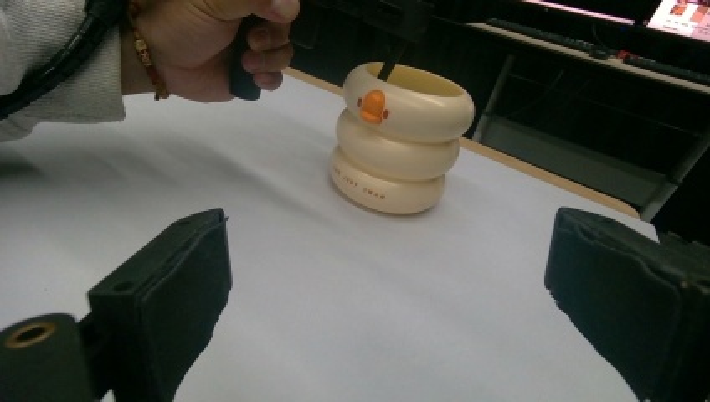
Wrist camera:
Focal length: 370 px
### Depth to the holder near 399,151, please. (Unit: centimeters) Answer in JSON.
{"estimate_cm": 26.1}

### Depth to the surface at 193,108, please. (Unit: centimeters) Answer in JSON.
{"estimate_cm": 39.2}

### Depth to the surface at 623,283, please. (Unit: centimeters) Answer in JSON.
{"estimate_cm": 6.9}

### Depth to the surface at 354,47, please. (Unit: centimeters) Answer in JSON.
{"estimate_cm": 163.8}

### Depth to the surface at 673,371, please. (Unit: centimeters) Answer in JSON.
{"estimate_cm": 6.0}

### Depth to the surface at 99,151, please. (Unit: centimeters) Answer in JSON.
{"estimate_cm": 28.6}

